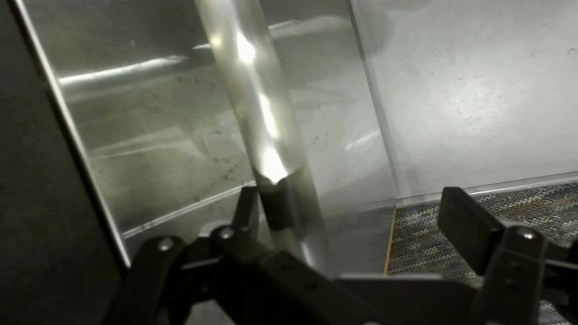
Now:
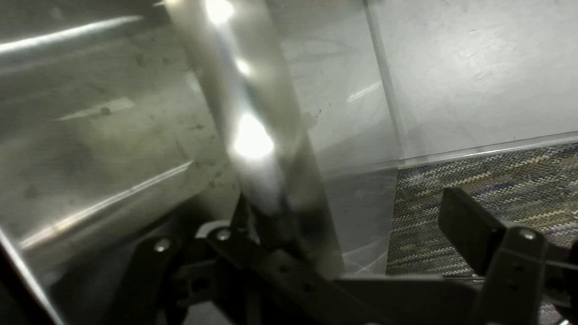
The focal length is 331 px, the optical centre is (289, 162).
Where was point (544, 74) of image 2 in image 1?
[528, 119]
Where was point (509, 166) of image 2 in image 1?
[503, 206]
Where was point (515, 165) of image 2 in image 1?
[508, 205]
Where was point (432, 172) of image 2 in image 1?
[430, 211]
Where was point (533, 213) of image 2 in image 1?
hidden
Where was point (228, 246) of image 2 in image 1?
on the gripper
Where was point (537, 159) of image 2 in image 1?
[530, 199]
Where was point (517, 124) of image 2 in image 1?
[508, 166]
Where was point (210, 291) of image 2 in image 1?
on the gripper
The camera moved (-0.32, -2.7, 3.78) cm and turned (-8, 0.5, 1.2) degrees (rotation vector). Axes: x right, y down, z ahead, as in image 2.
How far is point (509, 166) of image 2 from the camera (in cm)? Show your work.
Match in image 1: (503, 206)
Lens distortion: small
Without the rotation = (503, 206) rotated by (8, -0.5, -1.2) degrees = (498, 155)
Disparity in x = 498 - 509 = -11 px
Pixels from centre = 498 - 289 = 209 px
Depth = (focal length * move right - pixels from centre * move ahead) / disparity = (331 * (-0.32) - 209 * 3.78) / (-11) = (-105.92 - 790.02) / (-11) = -895.94 / (-11) = 81.4 cm
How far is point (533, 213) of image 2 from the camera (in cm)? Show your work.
Match in image 1: hidden, so can't triangulate
Depth by eye ≈ 83.6 cm
